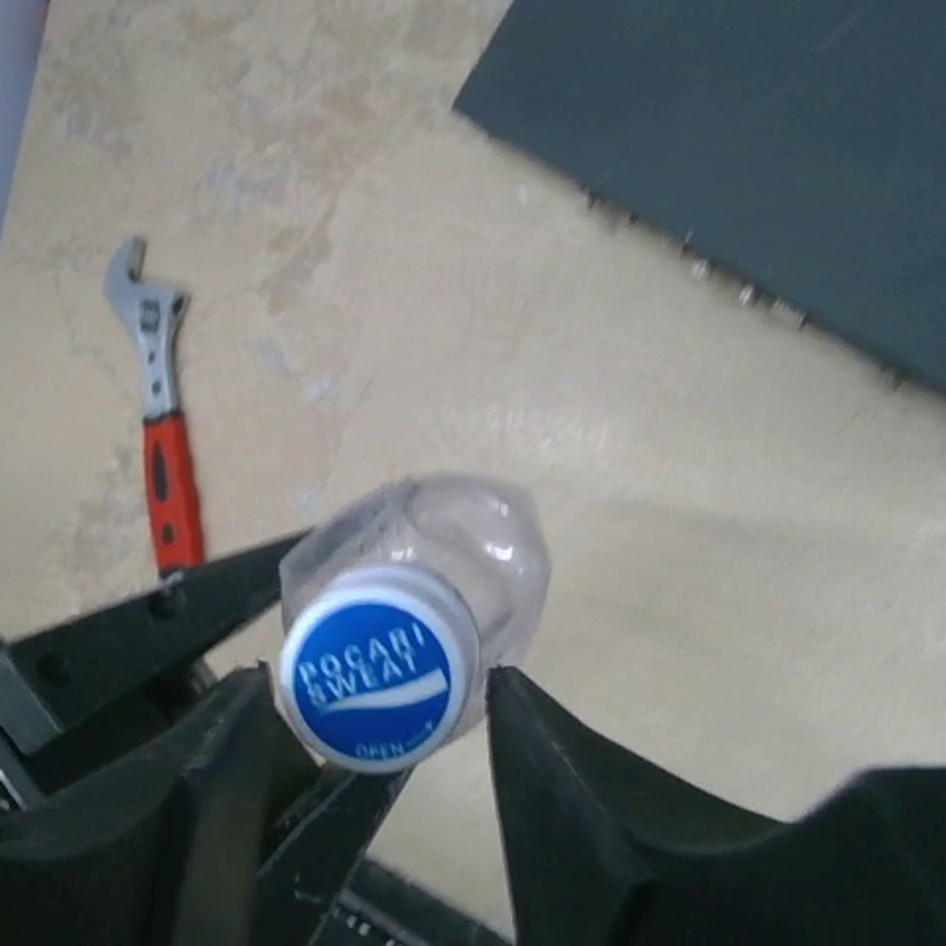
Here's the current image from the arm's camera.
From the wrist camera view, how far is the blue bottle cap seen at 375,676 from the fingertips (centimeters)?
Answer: 1.7 cm
